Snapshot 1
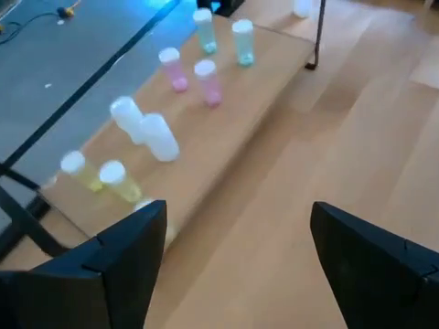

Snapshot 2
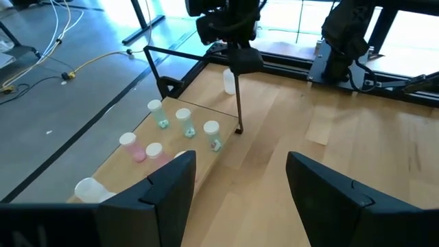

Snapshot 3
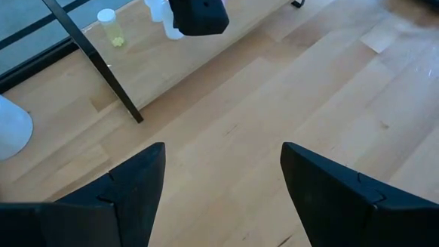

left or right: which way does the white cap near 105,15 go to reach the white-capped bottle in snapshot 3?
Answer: right
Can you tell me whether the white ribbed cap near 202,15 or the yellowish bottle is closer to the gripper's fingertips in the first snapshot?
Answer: the yellowish bottle
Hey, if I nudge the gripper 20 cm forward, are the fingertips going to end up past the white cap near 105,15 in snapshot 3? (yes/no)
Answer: no
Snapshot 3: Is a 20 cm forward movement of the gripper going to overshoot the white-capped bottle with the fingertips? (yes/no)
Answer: no
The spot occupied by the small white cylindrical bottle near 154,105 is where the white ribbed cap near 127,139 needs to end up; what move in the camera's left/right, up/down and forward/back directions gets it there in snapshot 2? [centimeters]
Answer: 3.2 cm right, 6.3 cm up, 5.0 cm forward
